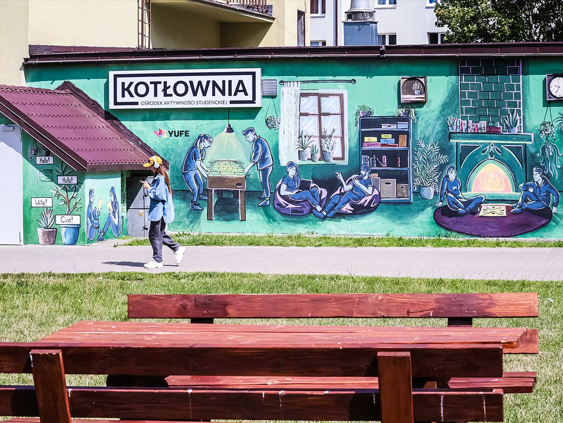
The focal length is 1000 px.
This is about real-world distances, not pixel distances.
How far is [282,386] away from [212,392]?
1.15m

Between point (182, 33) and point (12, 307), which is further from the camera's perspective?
point (182, 33)

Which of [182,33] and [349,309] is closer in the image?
[349,309]

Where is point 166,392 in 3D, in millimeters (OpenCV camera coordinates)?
(-424, 667, 3689)

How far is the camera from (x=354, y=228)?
18948mm

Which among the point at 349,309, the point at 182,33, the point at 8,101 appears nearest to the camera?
the point at 349,309

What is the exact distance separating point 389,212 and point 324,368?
15297 mm

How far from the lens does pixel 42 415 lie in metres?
3.79

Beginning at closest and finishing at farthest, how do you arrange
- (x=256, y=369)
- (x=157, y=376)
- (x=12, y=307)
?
(x=256, y=369)
(x=157, y=376)
(x=12, y=307)

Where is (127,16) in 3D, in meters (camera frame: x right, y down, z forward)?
(-3.58, -4.51, 23.23)

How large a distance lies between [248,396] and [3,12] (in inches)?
726

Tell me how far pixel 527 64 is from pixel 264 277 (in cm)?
840

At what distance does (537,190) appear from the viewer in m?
18.2

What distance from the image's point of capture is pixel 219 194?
19489 mm

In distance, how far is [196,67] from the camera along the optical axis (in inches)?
760

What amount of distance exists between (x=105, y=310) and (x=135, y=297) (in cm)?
430

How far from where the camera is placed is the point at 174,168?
1965 cm

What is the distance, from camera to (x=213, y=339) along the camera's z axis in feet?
14.5

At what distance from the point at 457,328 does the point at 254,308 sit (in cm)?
120

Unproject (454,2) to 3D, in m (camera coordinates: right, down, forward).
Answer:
(7.13, -8.61, 41.25)

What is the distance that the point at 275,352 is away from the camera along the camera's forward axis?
356 cm

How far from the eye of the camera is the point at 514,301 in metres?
5.24

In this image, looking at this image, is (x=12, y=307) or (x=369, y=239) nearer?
(x=12, y=307)
